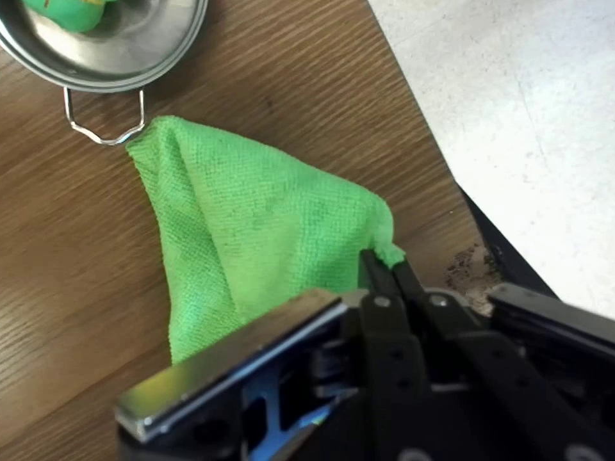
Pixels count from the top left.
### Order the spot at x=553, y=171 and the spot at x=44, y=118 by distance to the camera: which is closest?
The spot at x=44, y=118.

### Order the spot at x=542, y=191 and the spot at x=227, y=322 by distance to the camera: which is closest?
The spot at x=227, y=322.

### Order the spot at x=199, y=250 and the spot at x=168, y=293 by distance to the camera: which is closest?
The spot at x=199, y=250.

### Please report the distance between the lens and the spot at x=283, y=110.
245 millimeters.

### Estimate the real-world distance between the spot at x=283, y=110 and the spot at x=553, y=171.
1014 millimeters.

